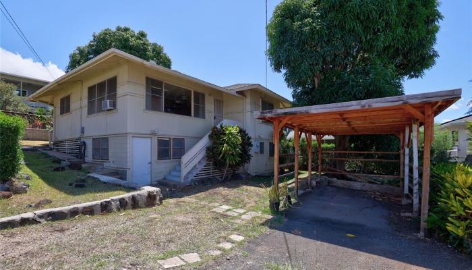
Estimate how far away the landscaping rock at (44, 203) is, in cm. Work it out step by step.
Endpoints: (33, 206), (51, 199)
Physical size ≈ 39.7 cm
Size in the image = √((51 - 33)² + (206 - 199)²) = 19 px
Focal length ≈ 230 px
Depth = focal length × physical size / size in the image = 230 × 39.7 / 19 = 480.6 cm
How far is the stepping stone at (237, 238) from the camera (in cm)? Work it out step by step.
Endpoints: (229, 236), (243, 239)
Physical size ≈ 26.9 cm
Size in the image = √((243 - 229)² + (239 - 236)²) = 14 px
Depth = focal length × physical size / size in the image = 230 × 26.9 / 14 = 441.9 cm
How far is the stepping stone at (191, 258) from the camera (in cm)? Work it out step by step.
Endpoints: (180, 258), (198, 255)
Physical size ≈ 26.5 cm
Size in the image = √((198 - 180)² + (258 - 255)²) = 18 px
Depth = focal length × physical size / size in the image = 230 × 26.5 / 18 = 338.6 cm
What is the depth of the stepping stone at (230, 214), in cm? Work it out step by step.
Endpoints: (225, 212), (238, 214)
Physical size ≈ 34.5 cm
Size in the image = √((238 - 225)² + (214 - 212)²) = 13 px
Depth = focal length × physical size / size in the image = 230 × 34.5 / 13 = 610.4 cm
